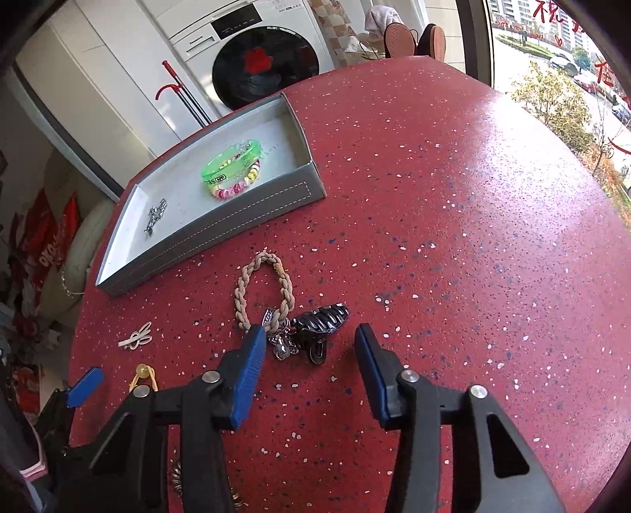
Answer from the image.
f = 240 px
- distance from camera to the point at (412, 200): 6.3 inches
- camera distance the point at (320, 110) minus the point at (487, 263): 6.0 inches
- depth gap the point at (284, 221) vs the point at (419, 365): 3.2 inches
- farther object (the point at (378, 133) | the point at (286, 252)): the point at (378, 133)
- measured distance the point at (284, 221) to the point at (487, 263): 6.0 inches
